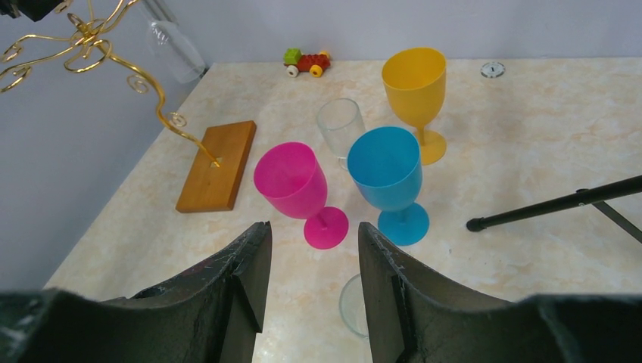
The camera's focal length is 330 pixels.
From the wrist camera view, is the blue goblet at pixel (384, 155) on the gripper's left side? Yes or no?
no

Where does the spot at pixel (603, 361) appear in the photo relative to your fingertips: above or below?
below

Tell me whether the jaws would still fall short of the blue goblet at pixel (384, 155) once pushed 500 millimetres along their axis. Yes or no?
no

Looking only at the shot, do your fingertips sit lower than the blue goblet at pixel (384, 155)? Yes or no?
yes

